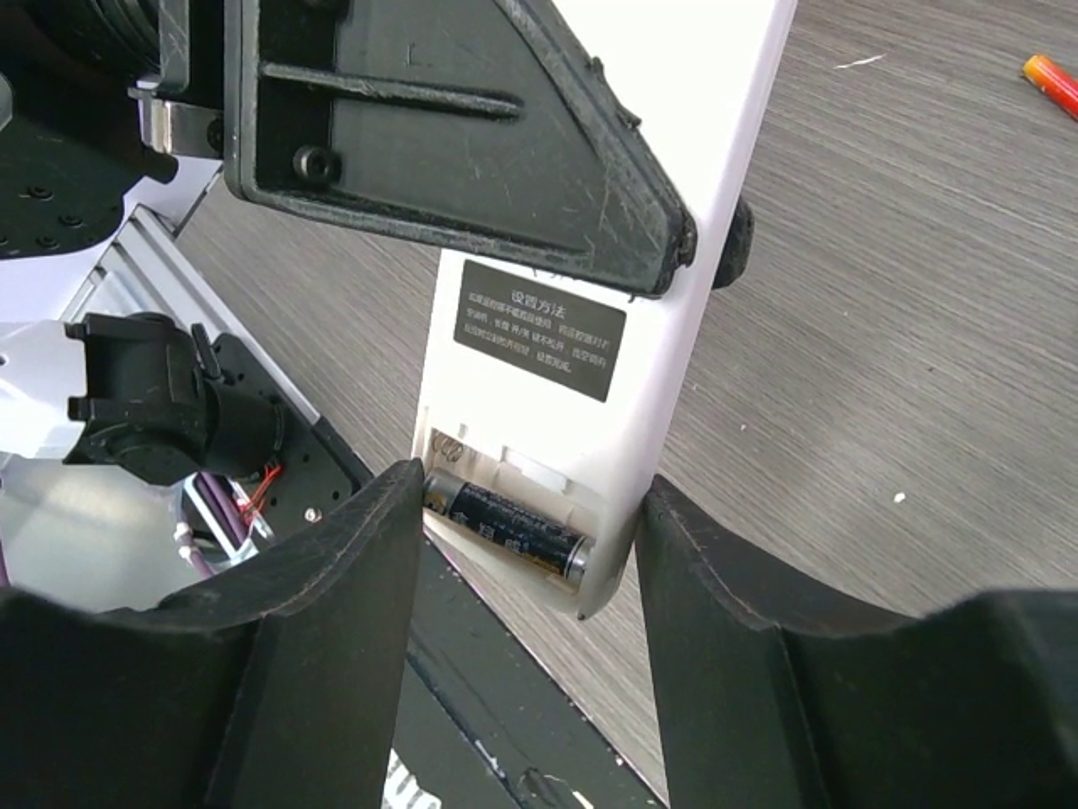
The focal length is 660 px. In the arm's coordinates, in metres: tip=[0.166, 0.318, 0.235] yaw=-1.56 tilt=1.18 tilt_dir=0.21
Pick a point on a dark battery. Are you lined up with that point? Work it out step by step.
Dark battery: at (551, 546)
Where the gripper would land if lowered straight down: (529, 483)
Error right in the picture ~ 0.012 m
Error up in the picture ~ -0.014 m
Picture right, in the arm's axes = (cos(yaw), sin(yaw)) = (cos(-1.56), sin(-1.56)) = (0.011, -1.000)
Picture up, in the arm's axes = (-sin(yaw), cos(yaw)) = (1.000, 0.011)
Move = error right * picture right + error up * picture up = 0.012 * (0.011, -1.000) + (-0.014) * (1.000, 0.011) = (-0.014, -0.012) m
New position = tip + move = (0.166, 0.318) + (-0.014, -0.012) = (0.152, 0.306) m
Length of the move = sqrt((-0.014)**2 + (-0.012)**2) = 0.018 m
Lined up (within 0.02 m)? 0.018 < 0.02, so yes
